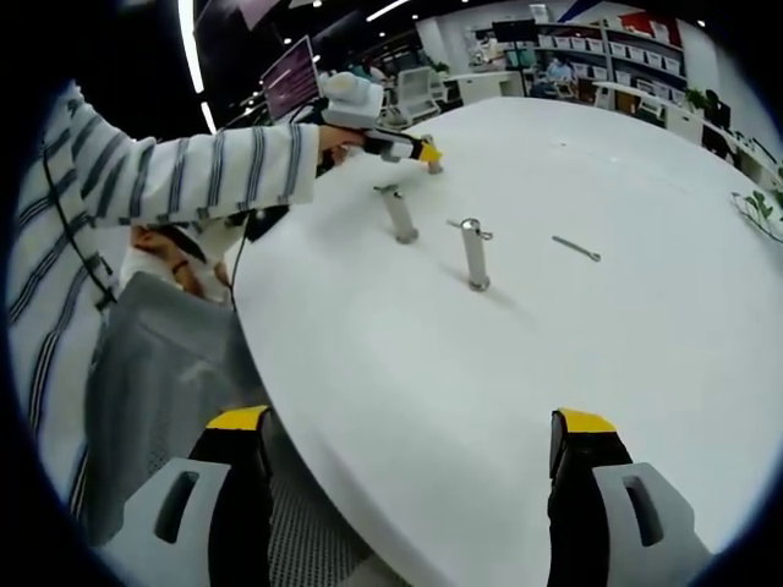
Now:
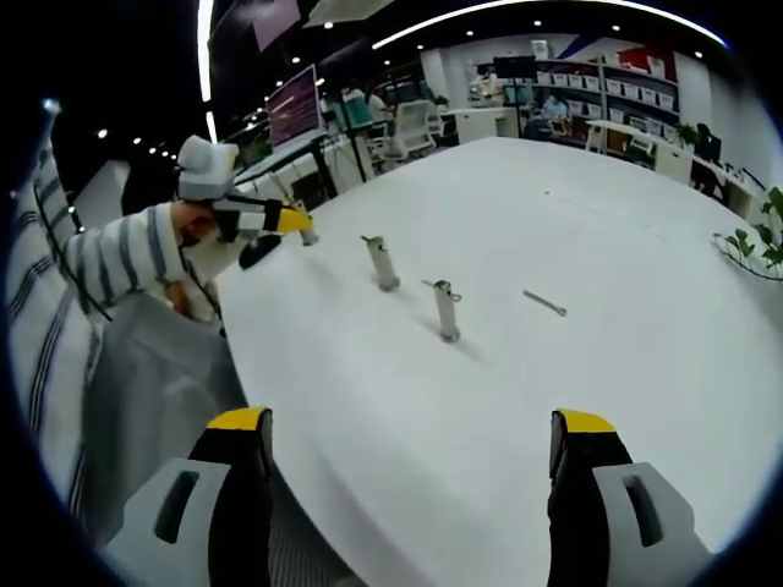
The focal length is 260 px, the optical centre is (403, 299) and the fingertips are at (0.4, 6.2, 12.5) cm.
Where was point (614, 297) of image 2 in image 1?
[645, 245]
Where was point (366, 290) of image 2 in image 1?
[382, 243]
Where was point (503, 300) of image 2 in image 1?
[533, 245]
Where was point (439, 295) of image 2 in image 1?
[467, 235]
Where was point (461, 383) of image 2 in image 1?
[496, 336]
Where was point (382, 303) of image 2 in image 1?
[400, 256]
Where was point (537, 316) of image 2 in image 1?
[570, 262]
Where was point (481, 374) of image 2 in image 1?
[517, 325]
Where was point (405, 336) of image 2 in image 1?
[429, 287]
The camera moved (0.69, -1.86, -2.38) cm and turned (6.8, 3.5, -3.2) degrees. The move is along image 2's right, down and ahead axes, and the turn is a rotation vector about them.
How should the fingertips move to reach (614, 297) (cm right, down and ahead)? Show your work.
Match in image 1: (645, 245)
Lens distortion: too large to triangulate
Estimated depth ≈ 21.9 cm
Right of the camera ≈ 23.5 cm
Down from the camera ≈ -0.2 cm
From the fingertips = (right, down, depth) - fingertips = (23.5, -0.2, 21.9) - (0.4, 6.2, 12.5) = (23.1, -6.4, 9.4) cm
Between the fingers? no
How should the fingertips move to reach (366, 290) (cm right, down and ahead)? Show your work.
Match in image 1: (382, 243)
Lens distortion: small
Without the rotation = (382, 243) rotated by (-6.8, -3.5, 3.2) degrees = (369, 273)
Disparity in y = 273 - 290 = -17 px
Pixels from centre = 273 - 299 = -26 px
Depth = (focal length * move down - pixels from centre * move ahead) / disparity = (260 * (-1.86) - (-26) * (-2.38)) / (-17) = (-483.6 - 61.88) / (-17) = -545.48 / (-17) = 32.1 cm
Right of the camera = (x - centre x) * depth / focal length = (366 - 403) * 32.1 / 260 = -4.6 cm
Down from the camera = (y - centre y) * depth / focal length = (290 - 299) * 32.1 / 260 = -1.1 cm
From the fingertips = (right, down, depth) - fingertips = (-4.6, -1.1, 32.1) - (0.4, 6.2, 12.5) = (-5.0, -7.3, 19.6) cm
Between the fingers? no
